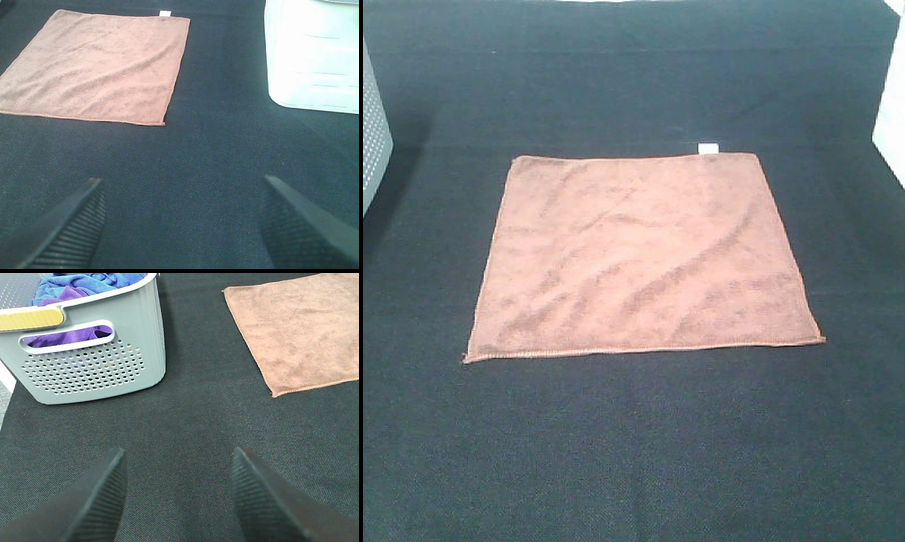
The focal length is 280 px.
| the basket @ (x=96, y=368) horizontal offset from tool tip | 0.115 metres to the left |
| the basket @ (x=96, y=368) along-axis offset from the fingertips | 0.290 metres |
